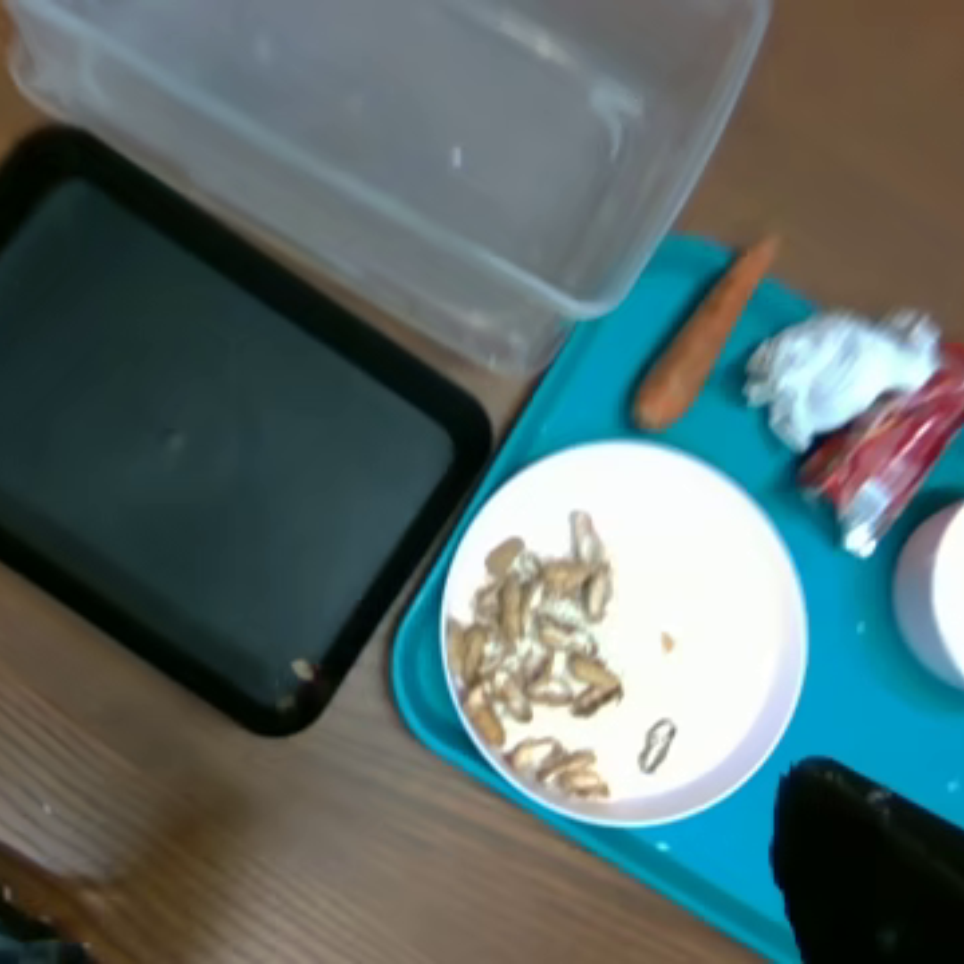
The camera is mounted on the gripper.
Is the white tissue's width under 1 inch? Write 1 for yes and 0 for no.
0
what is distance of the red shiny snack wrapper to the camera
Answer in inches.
17.6 inches
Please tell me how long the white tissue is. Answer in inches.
3.6 inches
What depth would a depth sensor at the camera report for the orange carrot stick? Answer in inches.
17.3 inches
